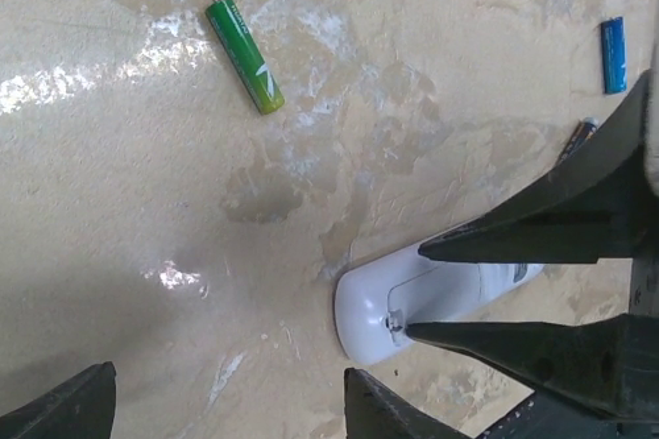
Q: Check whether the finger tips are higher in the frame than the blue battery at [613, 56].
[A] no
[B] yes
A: [A] no
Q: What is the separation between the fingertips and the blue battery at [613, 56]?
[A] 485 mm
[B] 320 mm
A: [B] 320 mm
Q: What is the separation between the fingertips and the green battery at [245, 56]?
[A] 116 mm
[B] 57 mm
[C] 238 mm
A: [A] 116 mm
